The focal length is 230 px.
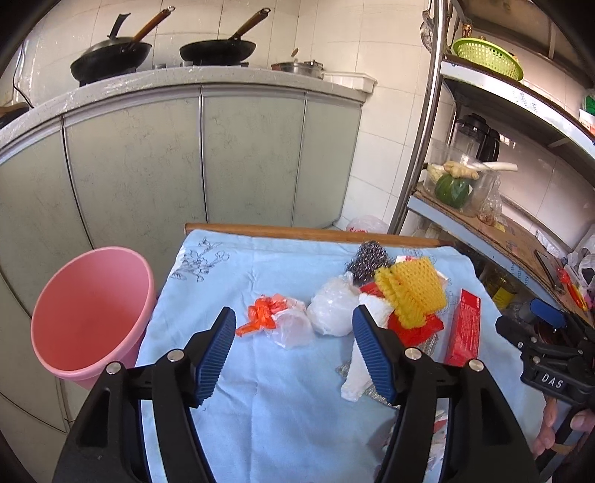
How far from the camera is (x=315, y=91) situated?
0.71 metres

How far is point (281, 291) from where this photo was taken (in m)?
0.28

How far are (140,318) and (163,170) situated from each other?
0.49 m

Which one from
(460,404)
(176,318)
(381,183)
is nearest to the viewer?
(460,404)

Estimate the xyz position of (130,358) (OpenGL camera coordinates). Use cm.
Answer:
(-17.8, -11.4, -18.0)

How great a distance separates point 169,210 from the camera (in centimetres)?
61.6

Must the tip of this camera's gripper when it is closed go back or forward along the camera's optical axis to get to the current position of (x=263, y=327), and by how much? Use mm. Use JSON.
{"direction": "forward", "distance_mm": 74}

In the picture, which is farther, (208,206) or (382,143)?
(382,143)

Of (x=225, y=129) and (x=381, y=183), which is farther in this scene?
(x=381, y=183)

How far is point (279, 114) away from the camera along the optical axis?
686mm

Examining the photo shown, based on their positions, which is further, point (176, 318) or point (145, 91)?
point (145, 91)

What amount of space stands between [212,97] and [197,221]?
401 millimetres

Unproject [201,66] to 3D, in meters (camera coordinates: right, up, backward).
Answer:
(-0.247, 0.489, -0.417)

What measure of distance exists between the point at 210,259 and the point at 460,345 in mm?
342

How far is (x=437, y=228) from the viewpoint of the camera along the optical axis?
2.139ft

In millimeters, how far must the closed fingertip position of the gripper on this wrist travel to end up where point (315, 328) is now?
102

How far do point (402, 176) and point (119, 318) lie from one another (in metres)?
1.13

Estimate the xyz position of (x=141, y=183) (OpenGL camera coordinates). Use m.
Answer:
(-0.425, 0.190, -0.510)

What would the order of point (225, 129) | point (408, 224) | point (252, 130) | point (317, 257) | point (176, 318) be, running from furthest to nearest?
1. point (408, 224)
2. point (252, 130)
3. point (225, 129)
4. point (317, 257)
5. point (176, 318)

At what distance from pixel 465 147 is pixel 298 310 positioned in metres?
0.79

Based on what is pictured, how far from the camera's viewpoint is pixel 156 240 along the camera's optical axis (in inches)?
24.87

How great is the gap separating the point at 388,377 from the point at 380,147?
110.6 cm

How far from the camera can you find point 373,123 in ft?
3.03

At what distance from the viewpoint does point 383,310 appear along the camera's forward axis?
187 mm

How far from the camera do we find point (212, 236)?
1.105 feet

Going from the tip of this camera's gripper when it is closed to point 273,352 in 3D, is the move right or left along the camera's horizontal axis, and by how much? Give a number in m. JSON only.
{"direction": "left", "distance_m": 0.022}

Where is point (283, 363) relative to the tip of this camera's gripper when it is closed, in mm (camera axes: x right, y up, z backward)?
(-12, -73, -75)
